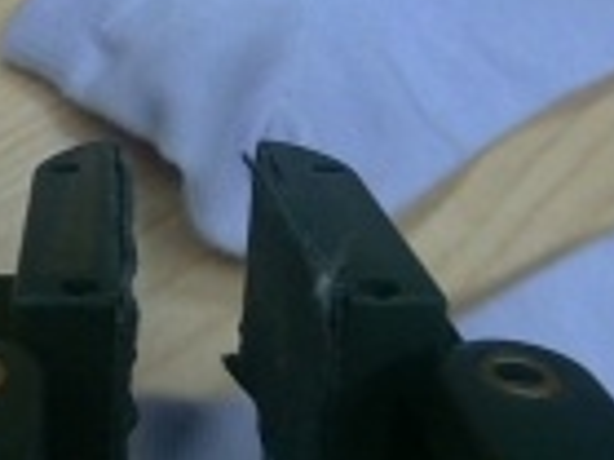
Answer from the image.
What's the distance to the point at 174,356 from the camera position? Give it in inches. Its depth is about 5.4 inches.
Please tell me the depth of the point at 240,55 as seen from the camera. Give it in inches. 5.9 inches, roughly.
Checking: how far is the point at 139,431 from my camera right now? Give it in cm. Approximately 11.8 centimetres.
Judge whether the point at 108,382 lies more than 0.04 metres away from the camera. Yes
